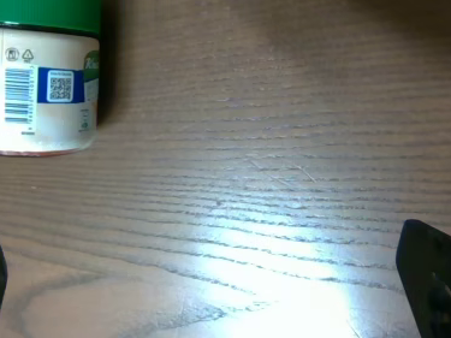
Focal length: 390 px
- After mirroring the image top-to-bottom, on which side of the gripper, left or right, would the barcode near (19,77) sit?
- Left.
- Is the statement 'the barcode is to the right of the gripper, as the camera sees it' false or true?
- False.
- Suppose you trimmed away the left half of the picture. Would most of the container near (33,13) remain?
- No.
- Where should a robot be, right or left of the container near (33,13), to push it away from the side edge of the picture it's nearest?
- Left.
